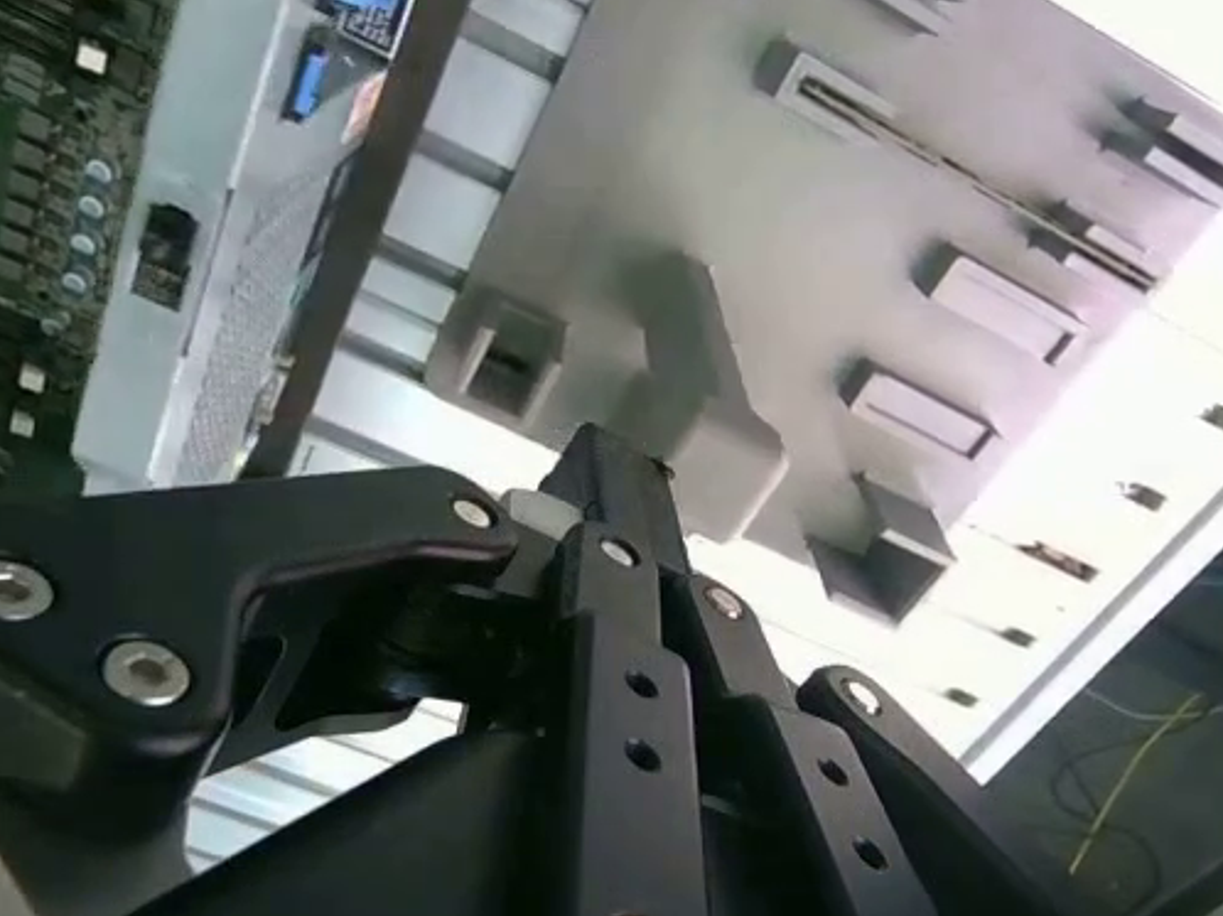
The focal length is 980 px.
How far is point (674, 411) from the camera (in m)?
0.244
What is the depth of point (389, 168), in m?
0.318
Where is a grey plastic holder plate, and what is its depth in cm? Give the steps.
Location: (661, 148)
Edge pixels: (551, 101), (1087, 358)
Span in pixels = √((1087 - 551)² + (358 - 101)²) = 594 px
Real span ≈ 21.2 cm
Distance from the camera = focal length × real span / span in pixels = 980 × 21.2 / 594 = 35.0 cm
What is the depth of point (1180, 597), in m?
1.340
